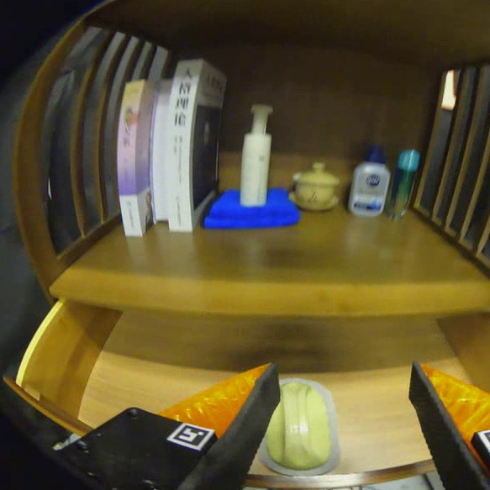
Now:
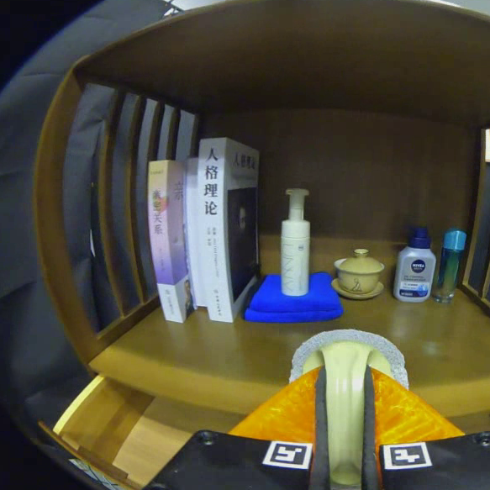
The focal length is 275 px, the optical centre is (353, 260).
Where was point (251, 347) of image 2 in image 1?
[209, 253]
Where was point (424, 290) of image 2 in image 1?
[377, 204]
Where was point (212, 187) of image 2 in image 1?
[183, 101]
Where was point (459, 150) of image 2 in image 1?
[419, 87]
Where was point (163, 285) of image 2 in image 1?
[125, 197]
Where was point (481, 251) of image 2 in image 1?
[432, 176]
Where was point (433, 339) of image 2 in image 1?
[386, 246]
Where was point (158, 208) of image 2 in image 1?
[129, 123]
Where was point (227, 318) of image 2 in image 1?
[186, 227]
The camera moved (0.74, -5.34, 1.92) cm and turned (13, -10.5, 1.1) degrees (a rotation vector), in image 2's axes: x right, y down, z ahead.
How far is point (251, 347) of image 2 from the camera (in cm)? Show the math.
In image 1: (209, 253)
Lens distortion: too large to triangulate
Depth by eye ~ 27.9 cm
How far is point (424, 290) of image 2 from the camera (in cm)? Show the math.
In image 1: (377, 204)
Lens distortion: too large to triangulate
Depth by eye ~ 42.1 cm
